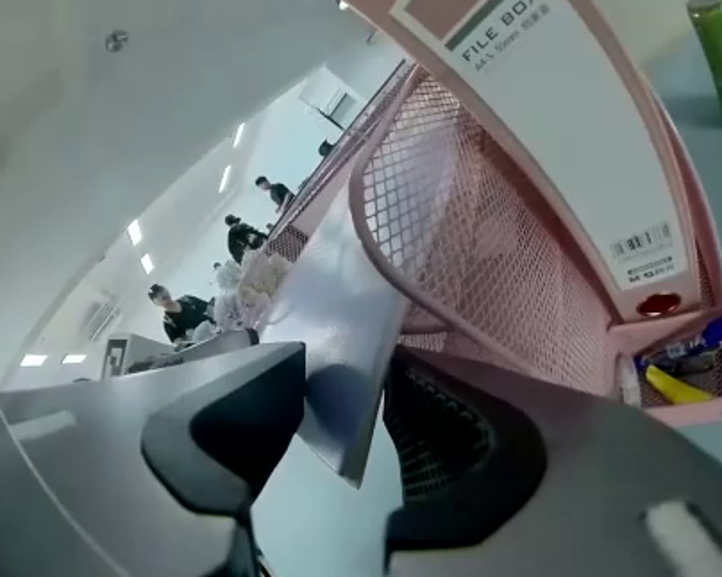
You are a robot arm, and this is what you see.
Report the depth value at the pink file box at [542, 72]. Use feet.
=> 0.2 feet
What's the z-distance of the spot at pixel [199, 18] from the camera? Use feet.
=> 5.6 feet
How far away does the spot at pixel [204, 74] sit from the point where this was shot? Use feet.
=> 7.2 feet
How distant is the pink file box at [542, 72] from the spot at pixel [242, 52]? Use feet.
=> 13.4 feet
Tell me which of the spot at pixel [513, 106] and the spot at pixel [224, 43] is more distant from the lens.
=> The spot at pixel [224, 43]
